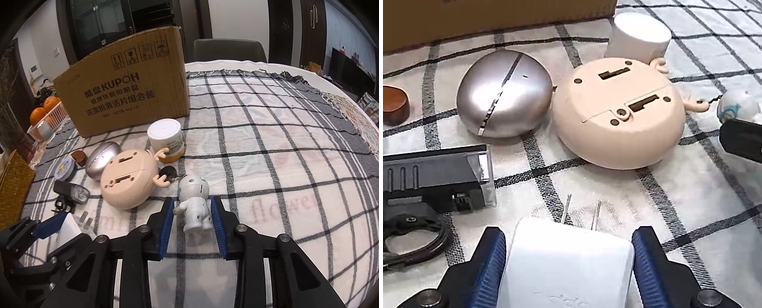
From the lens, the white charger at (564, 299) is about 10.4 cm away.
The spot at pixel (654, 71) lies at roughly 17.8 cm from the camera.
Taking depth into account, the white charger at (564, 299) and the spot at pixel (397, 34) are 21.3 cm apart.
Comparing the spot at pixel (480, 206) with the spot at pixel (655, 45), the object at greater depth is the spot at pixel (655, 45).
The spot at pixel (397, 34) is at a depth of 21.1 cm.
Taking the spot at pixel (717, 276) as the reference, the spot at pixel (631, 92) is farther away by 2.3 cm.
